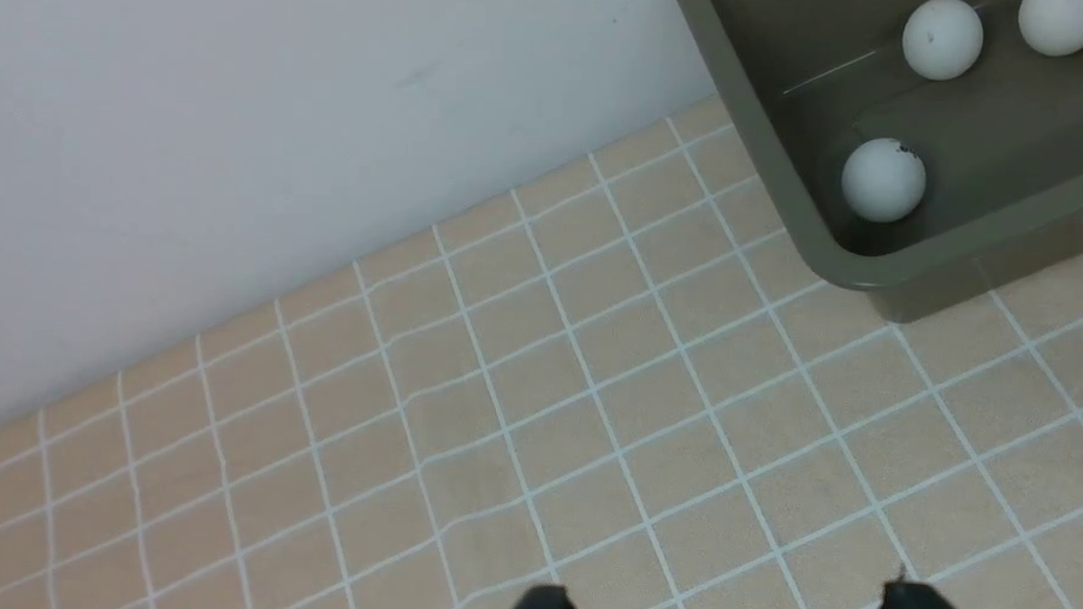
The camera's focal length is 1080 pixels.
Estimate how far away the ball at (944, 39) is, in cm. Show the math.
Real span ≈ 3.9 cm
Edge pixels: (903, 39), (982, 39)
Span in the image = 982 - 903 = 79 px
Depth = focal length * real span / span in the image = 1080 * 3.9 / 79 = 53.3 cm
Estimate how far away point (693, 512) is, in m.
0.491
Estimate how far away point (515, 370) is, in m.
0.549
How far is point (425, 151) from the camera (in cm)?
57.6
